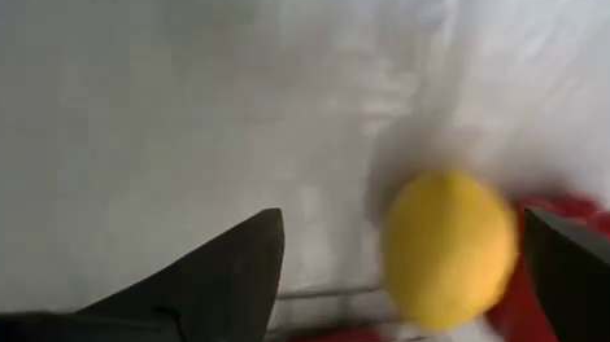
How should I move, left or right, to get my gripper in line with the yellow lemon near (448, 250)? -> Right.
How far should I advance the hand so its fingertips are level with the yellow lemon near (448, 250)? -> Approximately 36 millimetres.
In the camera on the hand, the yellow lemon near (448, 250) is how much up or down from the gripper center line? -> 31 millimetres down.
